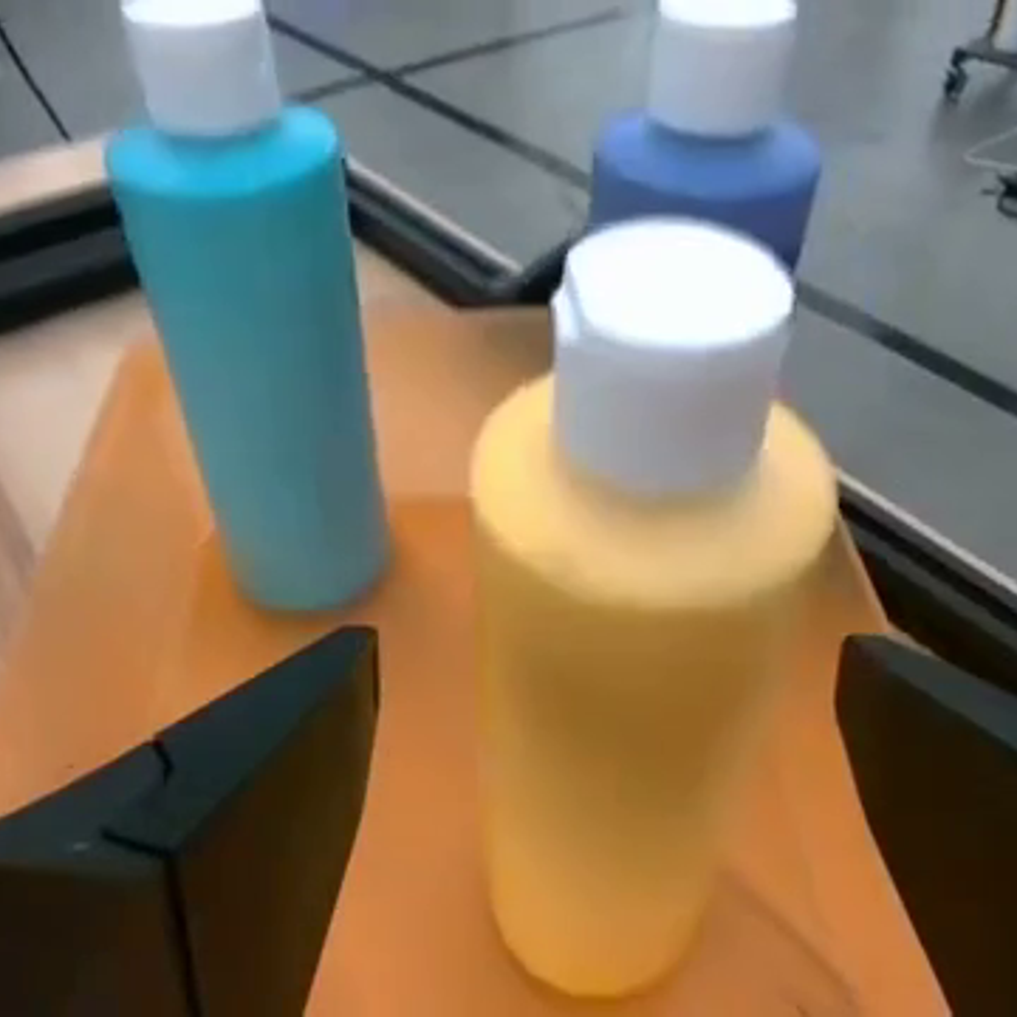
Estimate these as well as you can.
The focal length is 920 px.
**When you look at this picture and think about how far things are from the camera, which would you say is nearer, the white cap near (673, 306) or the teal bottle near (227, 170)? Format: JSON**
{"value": "white cap"}

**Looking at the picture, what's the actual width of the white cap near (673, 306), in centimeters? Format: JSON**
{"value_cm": 2.6}

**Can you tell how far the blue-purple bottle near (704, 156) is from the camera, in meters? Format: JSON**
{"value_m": 0.190}

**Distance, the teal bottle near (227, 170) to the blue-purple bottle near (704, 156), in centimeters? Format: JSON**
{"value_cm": 9.9}

